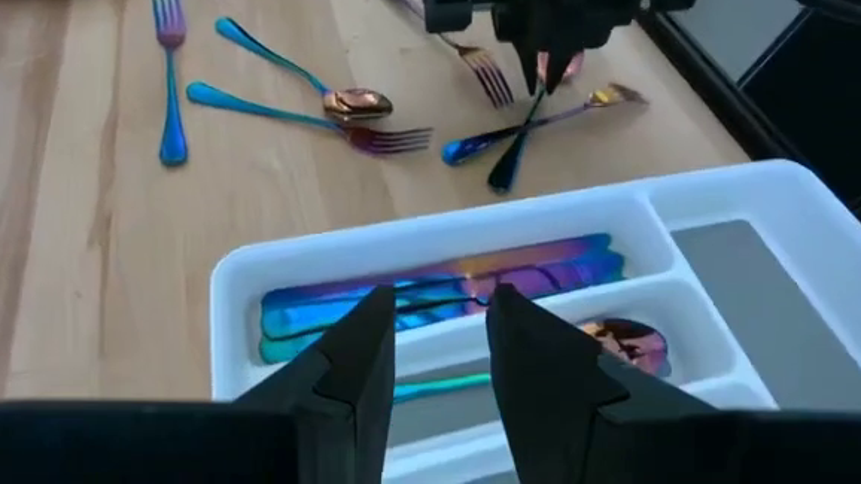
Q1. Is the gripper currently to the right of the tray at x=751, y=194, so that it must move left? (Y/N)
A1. N.

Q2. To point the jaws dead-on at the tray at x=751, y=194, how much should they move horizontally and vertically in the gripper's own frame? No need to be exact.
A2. Right: 238 millimeters / down: 47 millimeters.

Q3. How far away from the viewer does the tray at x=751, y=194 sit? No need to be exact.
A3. 336 millimeters.

